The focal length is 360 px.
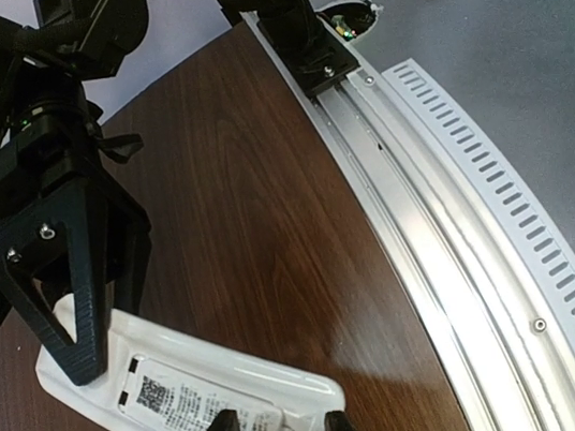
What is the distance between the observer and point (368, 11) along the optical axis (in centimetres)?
40.3

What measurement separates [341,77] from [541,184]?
0.23 m

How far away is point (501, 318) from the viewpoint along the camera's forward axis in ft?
0.71

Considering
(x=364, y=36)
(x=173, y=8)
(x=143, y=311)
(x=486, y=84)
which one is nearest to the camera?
(x=486, y=84)

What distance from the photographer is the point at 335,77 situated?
0.36m

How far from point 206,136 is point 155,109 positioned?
145mm

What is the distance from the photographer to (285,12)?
0.36m

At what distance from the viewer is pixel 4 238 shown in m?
0.12

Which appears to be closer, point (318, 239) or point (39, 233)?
point (39, 233)

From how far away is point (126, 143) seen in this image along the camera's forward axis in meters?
0.20

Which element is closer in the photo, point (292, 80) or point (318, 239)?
point (318, 239)

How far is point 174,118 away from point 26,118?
0.32m

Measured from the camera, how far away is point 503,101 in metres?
0.28

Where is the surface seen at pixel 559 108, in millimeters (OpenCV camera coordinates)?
(245, -100, 254)

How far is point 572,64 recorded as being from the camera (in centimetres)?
26.3

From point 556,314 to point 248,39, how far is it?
1.630 ft

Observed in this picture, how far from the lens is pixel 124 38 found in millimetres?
192

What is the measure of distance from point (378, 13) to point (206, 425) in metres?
0.46

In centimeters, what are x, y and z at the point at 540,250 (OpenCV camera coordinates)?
(18.7, 2.3, 22.2)

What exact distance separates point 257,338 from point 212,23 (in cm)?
51.2

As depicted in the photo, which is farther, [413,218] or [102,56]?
[413,218]

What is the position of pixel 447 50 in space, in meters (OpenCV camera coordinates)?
(0.168, -0.174, 0.329)

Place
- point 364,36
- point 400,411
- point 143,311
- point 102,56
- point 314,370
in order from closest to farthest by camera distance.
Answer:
point 102,56 < point 400,411 < point 314,370 < point 143,311 < point 364,36
